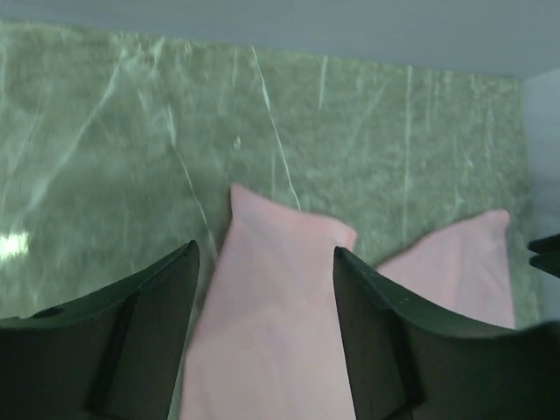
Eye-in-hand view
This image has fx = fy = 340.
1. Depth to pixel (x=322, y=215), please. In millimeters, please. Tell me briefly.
The camera sees pixel (x=322, y=215) at a depth of 363 mm.
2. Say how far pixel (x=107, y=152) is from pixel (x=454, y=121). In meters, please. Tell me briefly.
From pixel (x=107, y=152) to pixel (x=454, y=121) it is 0.474 m.
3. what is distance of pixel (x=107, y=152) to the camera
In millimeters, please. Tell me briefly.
The distance from the camera to pixel (x=107, y=152) is 254 mm.
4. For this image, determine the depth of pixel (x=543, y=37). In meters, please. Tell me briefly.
The distance from the camera to pixel (x=543, y=37) is 0.433 m.
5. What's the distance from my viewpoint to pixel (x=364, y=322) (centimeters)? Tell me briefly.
The distance between the lens and pixel (x=364, y=322) is 9.6 cm.
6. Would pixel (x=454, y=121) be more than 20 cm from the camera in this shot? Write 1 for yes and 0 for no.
1
